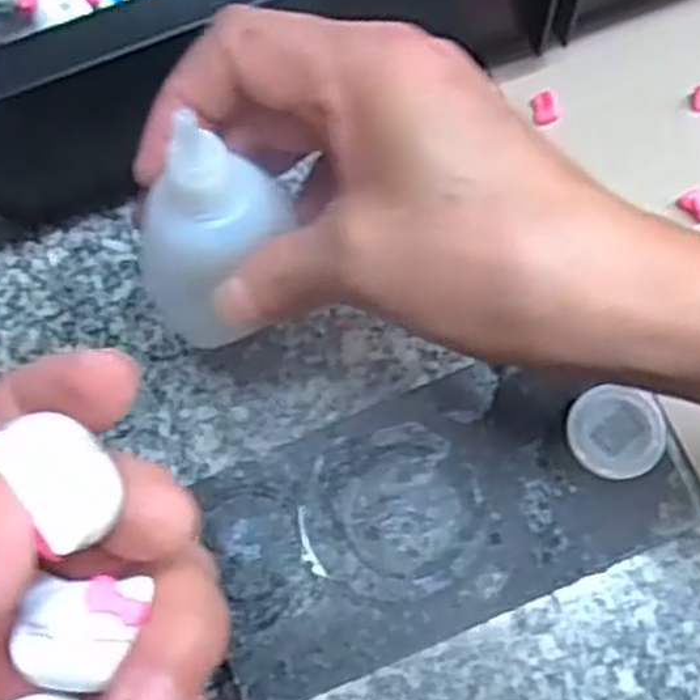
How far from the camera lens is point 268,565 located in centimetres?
29.0

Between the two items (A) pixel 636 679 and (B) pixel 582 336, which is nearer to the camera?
(B) pixel 582 336

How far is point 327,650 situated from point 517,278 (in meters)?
0.134

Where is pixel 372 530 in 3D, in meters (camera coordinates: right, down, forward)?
(0.007, 0.055, 0.293)

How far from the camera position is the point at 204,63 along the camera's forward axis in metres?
0.243

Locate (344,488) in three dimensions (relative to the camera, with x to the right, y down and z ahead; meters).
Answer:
(-0.002, 0.043, 0.297)

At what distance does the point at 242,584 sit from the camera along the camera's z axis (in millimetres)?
289

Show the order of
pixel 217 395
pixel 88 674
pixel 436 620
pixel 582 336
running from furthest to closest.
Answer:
pixel 217 395 → pixel 436 620 → pixel 582 336 → pixel 88 674

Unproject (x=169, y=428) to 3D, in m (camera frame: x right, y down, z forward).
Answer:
(-0.062, 0.027, 0.327)

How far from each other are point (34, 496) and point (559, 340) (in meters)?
0.116

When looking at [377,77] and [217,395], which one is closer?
[377,77]

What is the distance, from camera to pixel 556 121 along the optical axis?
1.172 feet

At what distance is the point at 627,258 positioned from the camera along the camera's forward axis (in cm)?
21.1

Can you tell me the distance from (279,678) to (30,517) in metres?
0.140

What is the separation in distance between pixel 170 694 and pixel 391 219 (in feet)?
0.367

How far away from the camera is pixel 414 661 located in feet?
0.977

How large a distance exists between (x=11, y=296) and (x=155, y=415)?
0.232ft

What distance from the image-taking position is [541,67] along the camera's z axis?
36.9cm

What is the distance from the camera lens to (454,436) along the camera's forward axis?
0.986 feet

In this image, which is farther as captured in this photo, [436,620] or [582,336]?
[436,620]

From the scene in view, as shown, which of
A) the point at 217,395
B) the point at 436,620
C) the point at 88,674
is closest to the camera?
the point at 88,674

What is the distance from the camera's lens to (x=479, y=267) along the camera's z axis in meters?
0.214

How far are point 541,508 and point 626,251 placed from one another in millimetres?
106
